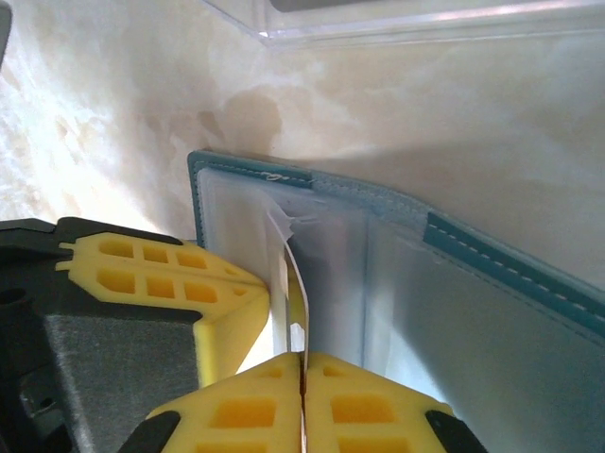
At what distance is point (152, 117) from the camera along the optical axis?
6.14 inches

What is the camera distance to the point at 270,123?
118 millimetres

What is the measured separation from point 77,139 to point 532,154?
0.718 feet

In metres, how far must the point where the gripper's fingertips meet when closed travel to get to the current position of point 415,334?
0.036

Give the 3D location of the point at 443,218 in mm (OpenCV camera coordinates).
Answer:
(36, -3, 94)

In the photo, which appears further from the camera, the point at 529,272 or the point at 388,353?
the point at 388,353

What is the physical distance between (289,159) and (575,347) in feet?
0.294

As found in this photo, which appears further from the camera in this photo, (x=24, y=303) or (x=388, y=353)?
(x=388, y=353)

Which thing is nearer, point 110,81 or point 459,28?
point 459,28

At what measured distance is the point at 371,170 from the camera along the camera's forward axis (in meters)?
0.102

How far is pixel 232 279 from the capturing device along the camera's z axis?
126mm

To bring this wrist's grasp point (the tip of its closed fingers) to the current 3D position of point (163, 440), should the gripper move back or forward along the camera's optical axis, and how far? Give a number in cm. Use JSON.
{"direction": "back", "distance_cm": 3.7}

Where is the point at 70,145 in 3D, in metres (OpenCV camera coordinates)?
(-0.135, -0.050, 0.215)

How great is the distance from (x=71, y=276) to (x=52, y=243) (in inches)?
0.69

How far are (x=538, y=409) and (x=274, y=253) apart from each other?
0.086 m

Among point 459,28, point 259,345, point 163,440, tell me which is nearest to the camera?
point 163,440

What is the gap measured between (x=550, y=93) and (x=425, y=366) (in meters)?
0.077

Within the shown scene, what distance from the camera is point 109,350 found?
90mm

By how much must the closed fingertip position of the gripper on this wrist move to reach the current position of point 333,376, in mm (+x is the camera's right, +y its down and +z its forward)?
(6, -4, -14)

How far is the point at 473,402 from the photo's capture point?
0.103 metres

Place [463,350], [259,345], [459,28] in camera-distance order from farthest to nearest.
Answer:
[259,345] → [463,350] → [459,28]

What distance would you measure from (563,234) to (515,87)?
3.3 cm

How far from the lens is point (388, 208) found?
0.102 meters

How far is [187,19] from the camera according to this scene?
124 millimetres

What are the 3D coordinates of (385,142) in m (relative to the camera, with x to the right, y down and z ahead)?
(0.022, -0.023, 0.097)

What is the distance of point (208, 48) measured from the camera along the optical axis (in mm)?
123

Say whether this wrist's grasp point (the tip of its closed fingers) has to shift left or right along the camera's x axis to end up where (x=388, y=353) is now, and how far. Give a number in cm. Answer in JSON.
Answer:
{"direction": "right", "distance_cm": 2.6}
